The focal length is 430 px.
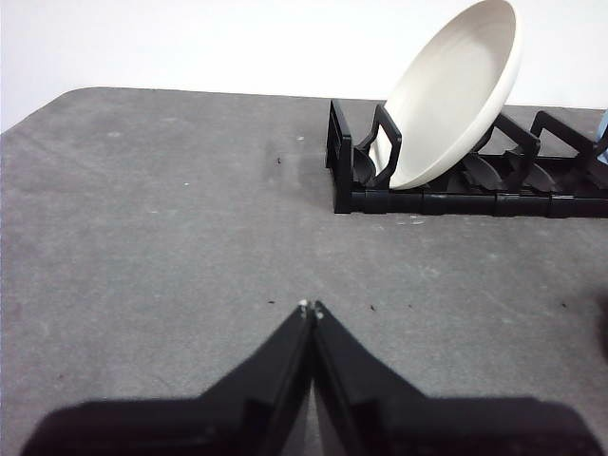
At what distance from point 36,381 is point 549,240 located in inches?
16.14

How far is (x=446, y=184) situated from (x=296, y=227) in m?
0.16

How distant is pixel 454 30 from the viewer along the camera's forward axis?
0.46m

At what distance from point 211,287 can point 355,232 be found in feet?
0.47

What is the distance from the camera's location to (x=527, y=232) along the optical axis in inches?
16.09

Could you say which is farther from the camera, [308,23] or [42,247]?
[308,23]

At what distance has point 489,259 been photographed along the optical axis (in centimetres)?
36.8

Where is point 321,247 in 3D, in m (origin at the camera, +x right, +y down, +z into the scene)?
(0.009, 0.016, 0.372)

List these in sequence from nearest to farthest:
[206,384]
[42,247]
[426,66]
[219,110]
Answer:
[206,384]
[42,247]
[426,66]
[219,110]

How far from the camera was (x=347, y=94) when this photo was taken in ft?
2.50

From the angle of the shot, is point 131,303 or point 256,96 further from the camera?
point 256,96

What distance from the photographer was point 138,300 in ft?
0.99

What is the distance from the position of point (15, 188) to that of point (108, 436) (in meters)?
0.46

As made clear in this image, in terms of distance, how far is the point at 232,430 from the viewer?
0.171 feet

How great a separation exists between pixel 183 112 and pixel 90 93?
17.6cm

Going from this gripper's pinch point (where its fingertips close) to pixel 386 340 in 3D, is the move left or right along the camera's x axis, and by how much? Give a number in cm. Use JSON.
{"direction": "right", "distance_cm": 5.0}

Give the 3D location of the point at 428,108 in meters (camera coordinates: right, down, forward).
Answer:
(0.128, -0.130, 0.470)

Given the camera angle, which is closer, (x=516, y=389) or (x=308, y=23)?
(x=516, y=389)

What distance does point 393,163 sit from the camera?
42.2 cm

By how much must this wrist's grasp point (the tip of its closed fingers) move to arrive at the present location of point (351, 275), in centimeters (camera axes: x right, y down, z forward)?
(3.3, 1.0, 21.0)

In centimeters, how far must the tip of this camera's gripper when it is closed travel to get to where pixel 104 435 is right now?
8.5

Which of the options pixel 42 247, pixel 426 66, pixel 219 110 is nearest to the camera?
pixel 42 247

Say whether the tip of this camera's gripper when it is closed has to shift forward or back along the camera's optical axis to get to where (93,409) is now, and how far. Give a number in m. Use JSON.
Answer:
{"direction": "back", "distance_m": 0.077}

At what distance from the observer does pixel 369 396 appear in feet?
0.26

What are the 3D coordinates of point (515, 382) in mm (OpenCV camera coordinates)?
(123, 93, 262)

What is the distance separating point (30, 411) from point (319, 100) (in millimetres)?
623

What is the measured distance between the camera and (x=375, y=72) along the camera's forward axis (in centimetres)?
74.5
